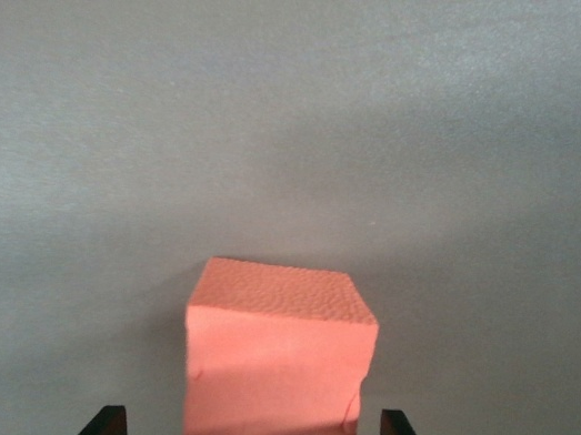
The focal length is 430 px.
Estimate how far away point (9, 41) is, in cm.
15.7
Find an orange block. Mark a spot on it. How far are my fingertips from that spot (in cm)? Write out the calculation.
Where the fingertips would meet: pixel (254, 433), depth ≈ 16.4 cm
Orange block: pixel (276, 372), depth ≈ 12.9 cm
Ahead = object depth - fingertip depth = 12.9 - 16.4 = -3.5 cm
Right of the fingertips ≈ 0.9 cm
Down from the fingertips ≈ -3.2 cm
Straight-line distance = √(ahead² + right² + down²) = √((-3.5)² + 0.9² + (-3.2)²) = 4.8 cm
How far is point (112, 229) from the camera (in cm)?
17.6
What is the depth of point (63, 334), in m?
0.189
